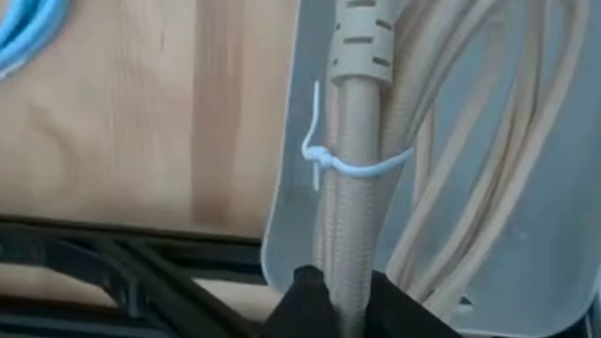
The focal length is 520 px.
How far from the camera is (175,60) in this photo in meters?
0.271

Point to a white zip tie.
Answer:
(330, 160)

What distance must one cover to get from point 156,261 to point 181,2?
131mm

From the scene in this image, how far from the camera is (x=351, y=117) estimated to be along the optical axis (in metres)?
0.085

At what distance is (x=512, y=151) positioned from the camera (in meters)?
0.141

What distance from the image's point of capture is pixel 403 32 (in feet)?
0.301

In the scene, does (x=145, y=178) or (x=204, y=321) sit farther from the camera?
(x=145, y=178)

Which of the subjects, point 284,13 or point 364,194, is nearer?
point 364,194

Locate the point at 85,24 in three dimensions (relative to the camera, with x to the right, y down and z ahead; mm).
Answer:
(-111, -74, 269)

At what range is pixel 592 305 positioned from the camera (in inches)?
8.02

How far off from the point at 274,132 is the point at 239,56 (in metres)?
0.043

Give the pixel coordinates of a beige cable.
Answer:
(353,112)

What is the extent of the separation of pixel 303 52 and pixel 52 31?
0.420 feet

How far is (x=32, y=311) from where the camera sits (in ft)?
0.970

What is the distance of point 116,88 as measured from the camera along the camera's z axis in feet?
0.910

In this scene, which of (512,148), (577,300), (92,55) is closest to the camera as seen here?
(512,148)

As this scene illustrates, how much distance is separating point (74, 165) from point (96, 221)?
1.37 inches

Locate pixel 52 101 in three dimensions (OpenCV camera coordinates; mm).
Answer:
(-136, -37, 281)

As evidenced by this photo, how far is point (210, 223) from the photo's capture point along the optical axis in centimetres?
29.5
